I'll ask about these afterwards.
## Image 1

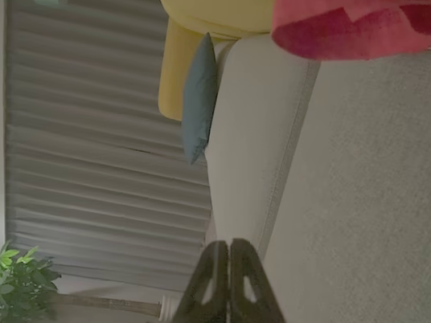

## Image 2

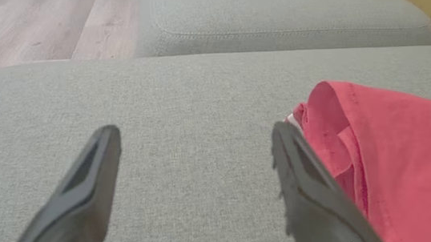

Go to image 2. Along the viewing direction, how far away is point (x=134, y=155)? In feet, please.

approximately 1.1 ft

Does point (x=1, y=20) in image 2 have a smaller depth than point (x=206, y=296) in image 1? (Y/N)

N

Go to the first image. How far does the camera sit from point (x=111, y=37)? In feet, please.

approximately 12.1 ft

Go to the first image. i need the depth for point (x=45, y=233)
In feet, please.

approximately 13.7 ft

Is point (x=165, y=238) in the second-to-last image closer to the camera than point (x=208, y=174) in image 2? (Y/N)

N

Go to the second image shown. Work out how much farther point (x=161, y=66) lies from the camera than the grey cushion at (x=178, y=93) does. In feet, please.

approximately 0.2 ft

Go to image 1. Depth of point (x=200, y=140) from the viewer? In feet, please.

approximately 5.9 ft

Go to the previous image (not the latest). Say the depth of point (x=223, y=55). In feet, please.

approximately 6.4 ft

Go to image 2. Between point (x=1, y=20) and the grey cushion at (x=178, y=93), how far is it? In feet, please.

approximately 5.0 ft

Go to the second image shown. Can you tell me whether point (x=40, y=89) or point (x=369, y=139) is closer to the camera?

point (x=369, y=139)

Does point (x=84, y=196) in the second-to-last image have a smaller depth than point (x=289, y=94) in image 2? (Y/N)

N

